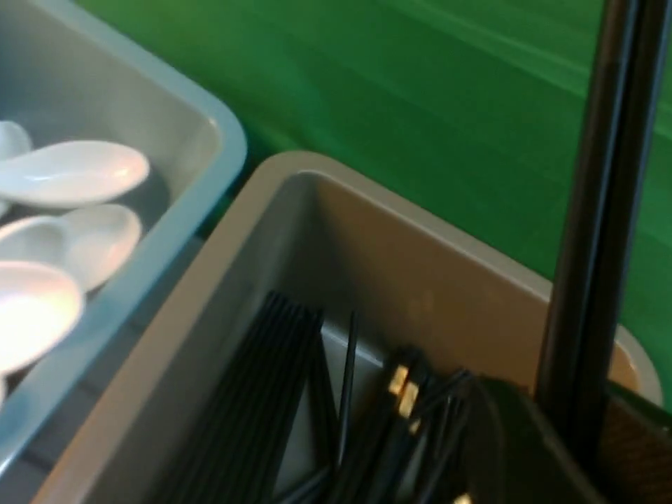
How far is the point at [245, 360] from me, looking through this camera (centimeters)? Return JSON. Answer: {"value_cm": 32.6}
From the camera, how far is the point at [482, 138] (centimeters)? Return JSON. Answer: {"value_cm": 28.0}
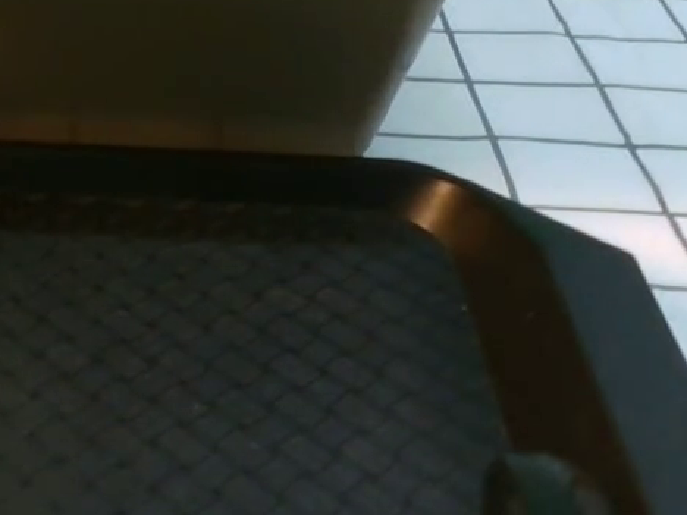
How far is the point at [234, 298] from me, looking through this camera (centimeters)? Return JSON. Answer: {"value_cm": 36.4}
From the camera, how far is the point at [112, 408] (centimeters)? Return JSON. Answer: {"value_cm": 32.5}
